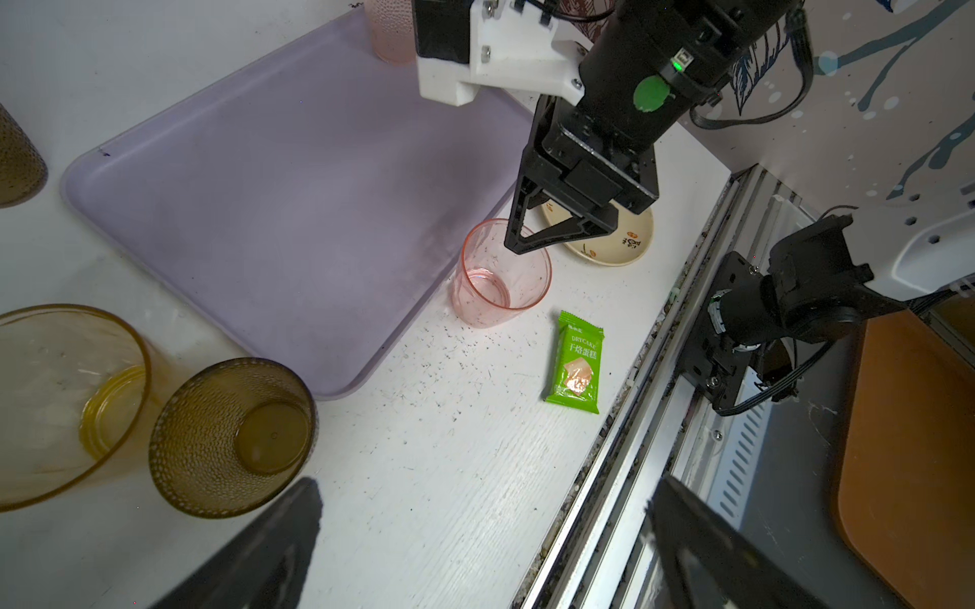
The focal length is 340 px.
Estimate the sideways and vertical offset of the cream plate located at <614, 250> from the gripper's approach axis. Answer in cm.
right: 15.4 centimetres, down: 4.7 centimetres
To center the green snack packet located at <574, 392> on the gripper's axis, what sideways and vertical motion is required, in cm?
right: 8.3 centimetres, down: 12.6 centimetres
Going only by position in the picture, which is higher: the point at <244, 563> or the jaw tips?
the jaw tips
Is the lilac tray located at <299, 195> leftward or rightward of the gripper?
left
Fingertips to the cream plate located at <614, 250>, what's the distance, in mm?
around 355 millimetres
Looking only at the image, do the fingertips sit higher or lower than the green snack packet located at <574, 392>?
lower
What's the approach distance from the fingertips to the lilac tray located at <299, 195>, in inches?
around 10.1 inches
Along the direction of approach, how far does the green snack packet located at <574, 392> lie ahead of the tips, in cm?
around 18.1 centimetres
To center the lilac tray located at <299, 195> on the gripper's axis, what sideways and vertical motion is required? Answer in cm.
left: 16.5 centimetres, up: 2.4 centimetres
